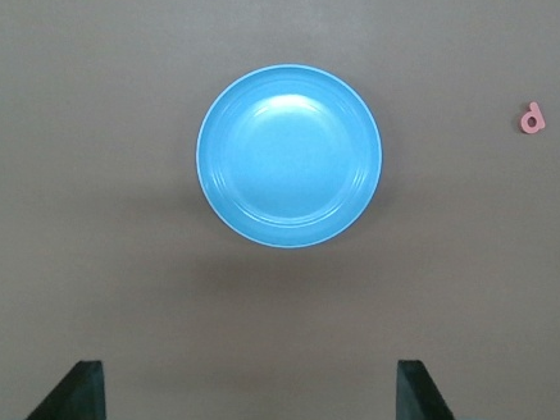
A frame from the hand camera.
[request] Test item: indicate whether the blue plate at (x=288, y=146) is located left or right of the gripper. Tell me briefly.
[reply] I'd say right.
[request] Along the approach direction, how far is the blue plate past the fingertips? (Unit: centimetres) Tell me briefly.
[reply] Estimated 39.3cm.
